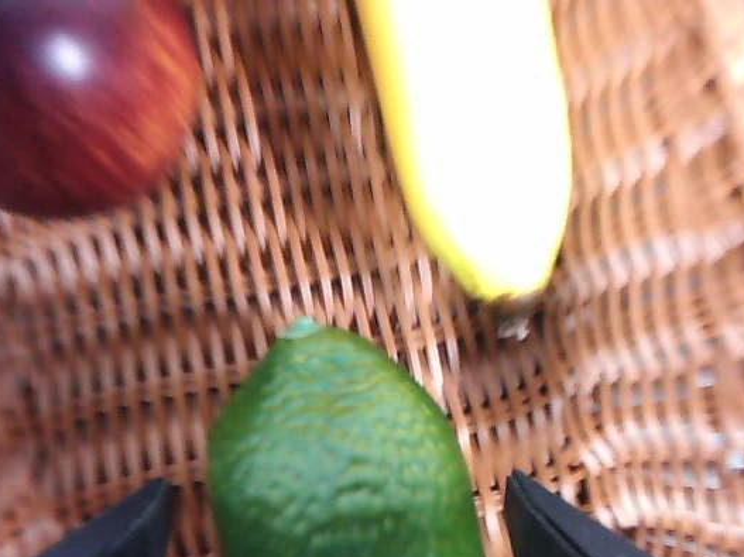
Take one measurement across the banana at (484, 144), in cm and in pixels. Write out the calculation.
Physical size ≈ 3.8 cm
Endpoints: (395, 161), (570, 129)
Size in pixels = √((570 − 395)² + (161 − 129)²) = 178 px
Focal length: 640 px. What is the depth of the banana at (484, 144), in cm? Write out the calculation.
Distance from the camera = focal length × physical size ÷ size in pixels = 640 × 3.8 ÷ 178 = 13.7 cm
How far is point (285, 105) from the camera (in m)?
0.166
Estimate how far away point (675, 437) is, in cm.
14.0
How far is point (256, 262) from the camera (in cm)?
16.3
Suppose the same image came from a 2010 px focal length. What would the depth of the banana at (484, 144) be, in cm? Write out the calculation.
Distance from the camera = focal length × physical size ÷ size in pixels = 2010 × 3.8 ÷ 178 = 42.9 cm
